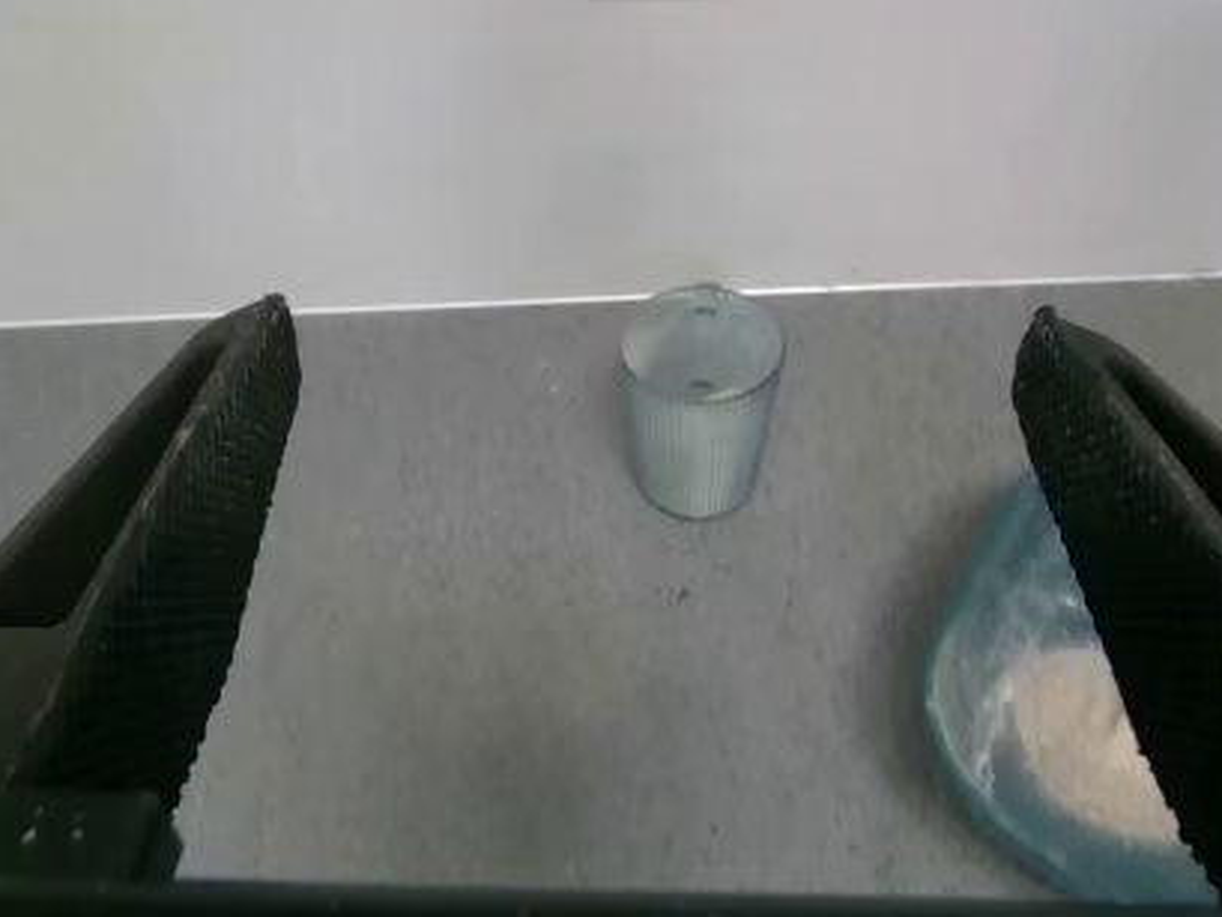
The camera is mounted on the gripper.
Can the hand, opened 0.033 meters, get around the cup? Write 1 for yes and 0 for no.

0

Check the length of the cup. A rough figure will do.

Roughly 0.13 meters

What is the distance between the camera and the cup? A rough figure will do.

Roughly 0.46 meters

Depth of the tray from the viewer? A rough figure will do.

Roughly 0.43 meters

